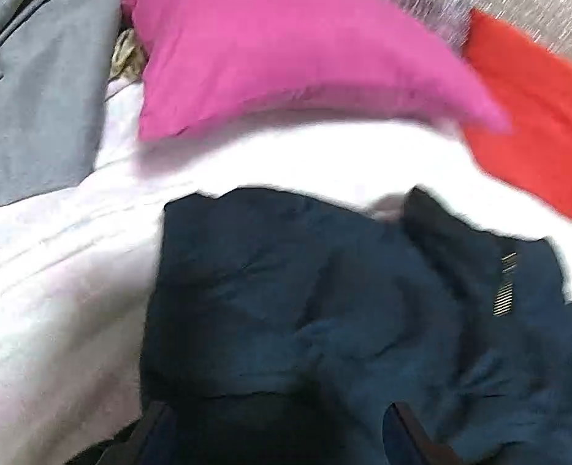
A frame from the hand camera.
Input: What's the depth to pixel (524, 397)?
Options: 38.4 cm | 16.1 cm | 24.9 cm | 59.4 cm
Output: 16.1 cm
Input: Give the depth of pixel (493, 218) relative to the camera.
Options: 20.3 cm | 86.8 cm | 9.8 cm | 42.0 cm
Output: 42.0 cm
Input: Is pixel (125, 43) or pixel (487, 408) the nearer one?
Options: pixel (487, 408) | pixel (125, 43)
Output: pixel (487, 408)
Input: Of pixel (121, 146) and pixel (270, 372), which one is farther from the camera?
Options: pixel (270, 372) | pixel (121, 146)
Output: pixel (121, 146)
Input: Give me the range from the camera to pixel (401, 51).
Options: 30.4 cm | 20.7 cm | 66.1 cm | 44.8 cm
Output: 30.4 cm
